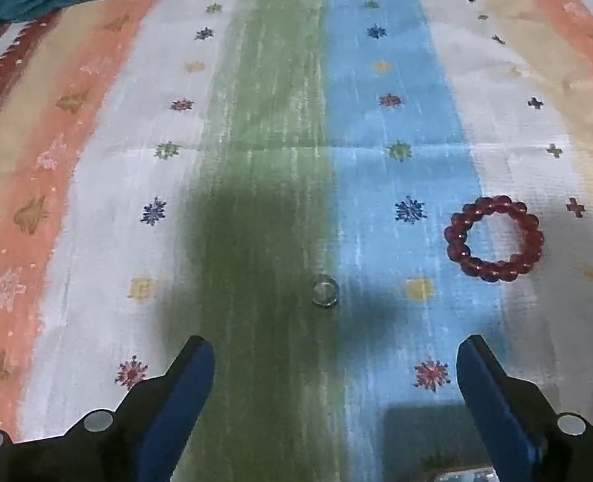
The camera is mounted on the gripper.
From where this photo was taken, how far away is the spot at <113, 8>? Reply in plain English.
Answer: Around 45.9 cm.
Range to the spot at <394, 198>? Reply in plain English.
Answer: Roughly 28.9 cm from the viewpoint.
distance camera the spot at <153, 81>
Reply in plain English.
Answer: Roughly 36.7 cm from the viewpoint.
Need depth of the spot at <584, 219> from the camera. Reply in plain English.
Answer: 26.6 cm from the camera.
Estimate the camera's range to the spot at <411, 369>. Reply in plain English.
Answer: Roughly 23.0 cm from the viewpoint.
